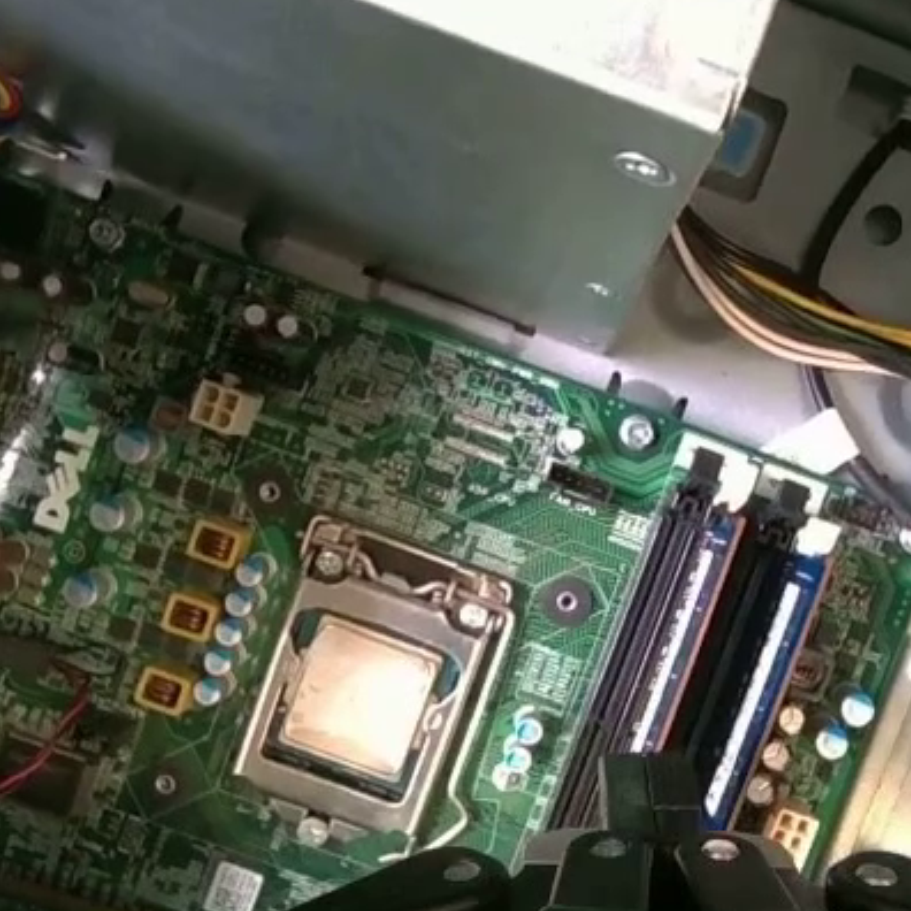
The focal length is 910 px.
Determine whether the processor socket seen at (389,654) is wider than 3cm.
Yes.
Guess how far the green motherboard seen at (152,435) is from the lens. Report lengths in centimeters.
Approx. 21.2cm.
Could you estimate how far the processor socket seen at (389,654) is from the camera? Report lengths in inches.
Approx. 8.3in.
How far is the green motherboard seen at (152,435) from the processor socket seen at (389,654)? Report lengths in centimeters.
Approx. 7.5cm.
